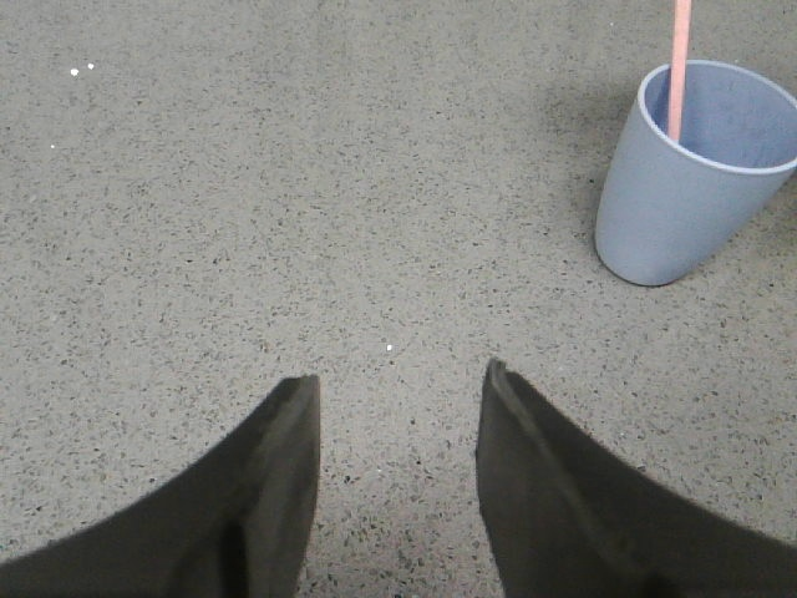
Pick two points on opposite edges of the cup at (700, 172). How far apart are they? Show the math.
Physical size ≈ 11.3 cm
Edge pixels: (662, 283), (737, 68)
Apparent size = √((737 − 662)² + (283 − 68)²) = 228 px
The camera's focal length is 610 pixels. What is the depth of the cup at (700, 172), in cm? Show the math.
Distance from the camera = focal length × physical size / apparent size = 610 × 11.3 / 228 = 30.2 cm
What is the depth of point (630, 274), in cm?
34.0
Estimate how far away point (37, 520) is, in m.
0.258
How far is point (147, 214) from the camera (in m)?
0.357
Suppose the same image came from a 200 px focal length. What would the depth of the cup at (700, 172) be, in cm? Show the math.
Distance from the camera = focal length × physical size / apparent size = 200 × 11.3 / 228 = 9.9 cm
